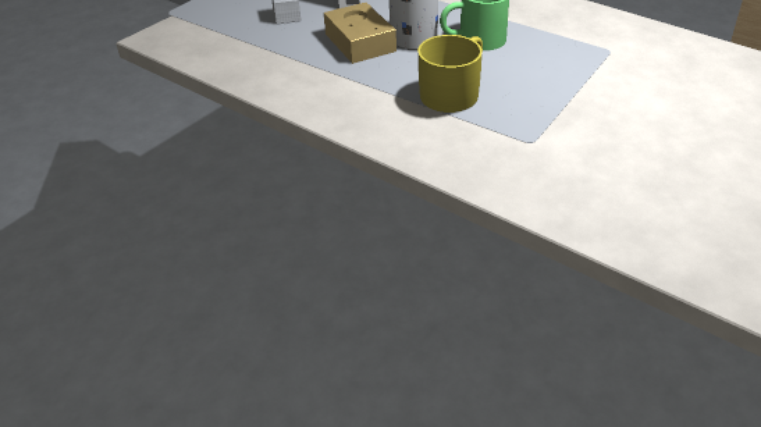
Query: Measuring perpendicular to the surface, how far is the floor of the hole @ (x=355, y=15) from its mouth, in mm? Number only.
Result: 8
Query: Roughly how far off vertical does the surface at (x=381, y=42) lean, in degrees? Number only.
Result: 0
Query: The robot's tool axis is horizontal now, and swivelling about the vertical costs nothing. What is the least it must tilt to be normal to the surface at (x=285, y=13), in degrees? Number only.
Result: 0
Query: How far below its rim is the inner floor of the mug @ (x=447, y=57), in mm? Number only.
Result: 66
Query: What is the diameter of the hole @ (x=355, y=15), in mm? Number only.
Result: 37
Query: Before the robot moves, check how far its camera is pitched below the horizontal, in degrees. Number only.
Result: 43
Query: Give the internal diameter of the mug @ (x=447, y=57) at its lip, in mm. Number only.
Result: 80
